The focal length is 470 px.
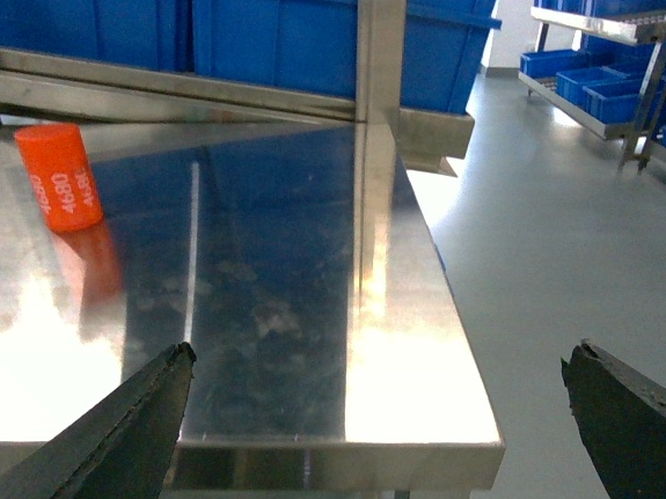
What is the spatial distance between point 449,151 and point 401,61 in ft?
0.61

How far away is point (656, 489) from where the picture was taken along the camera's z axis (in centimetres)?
7.6

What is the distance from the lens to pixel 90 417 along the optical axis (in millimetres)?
78

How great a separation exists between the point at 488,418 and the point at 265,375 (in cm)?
12.0

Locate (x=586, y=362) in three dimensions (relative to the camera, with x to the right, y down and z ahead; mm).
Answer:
(51, 23, 92)

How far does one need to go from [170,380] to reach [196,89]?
0.71 m

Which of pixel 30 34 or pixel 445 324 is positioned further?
pixel 30 34

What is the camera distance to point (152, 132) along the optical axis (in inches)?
26.18

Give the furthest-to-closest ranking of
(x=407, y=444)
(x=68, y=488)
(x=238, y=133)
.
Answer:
(x=238, y=133) → (x=407, y=444) → (x=68, y=488)

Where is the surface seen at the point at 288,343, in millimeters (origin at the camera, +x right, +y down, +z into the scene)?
(-27, 57, 282)

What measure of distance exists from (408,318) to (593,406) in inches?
8.33

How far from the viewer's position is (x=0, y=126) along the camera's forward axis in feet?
2.26

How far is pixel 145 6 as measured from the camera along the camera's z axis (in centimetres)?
73.9

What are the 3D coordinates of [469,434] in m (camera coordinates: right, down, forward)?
(0.067, 0.091, 0.225)

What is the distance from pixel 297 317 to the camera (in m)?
0.30

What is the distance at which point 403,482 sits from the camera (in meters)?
0.23

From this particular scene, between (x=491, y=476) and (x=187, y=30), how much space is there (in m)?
0.80

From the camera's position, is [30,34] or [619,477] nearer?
[619,477]

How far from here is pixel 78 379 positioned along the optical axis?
25.5cm

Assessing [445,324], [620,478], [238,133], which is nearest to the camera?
[620,478]

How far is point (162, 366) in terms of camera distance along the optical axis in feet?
0.30

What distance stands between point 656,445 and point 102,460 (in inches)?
3.49

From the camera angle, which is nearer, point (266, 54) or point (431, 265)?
point (431, 265)
